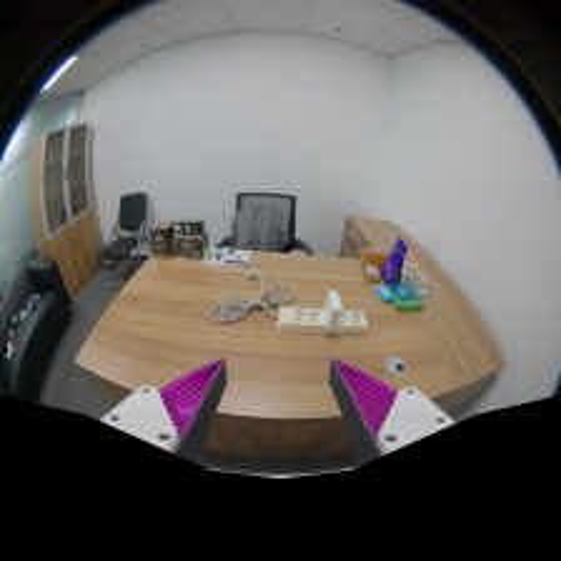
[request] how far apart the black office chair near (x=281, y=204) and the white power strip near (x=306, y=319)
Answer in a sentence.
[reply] That's roughly 1.03 m.
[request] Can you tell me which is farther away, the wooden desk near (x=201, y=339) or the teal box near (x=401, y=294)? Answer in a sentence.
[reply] It would be the teal box.
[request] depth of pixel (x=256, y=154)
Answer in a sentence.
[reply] It's roughly 1.65 m from the lens.
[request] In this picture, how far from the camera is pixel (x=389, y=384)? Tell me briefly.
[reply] 0.47 m, roughly.
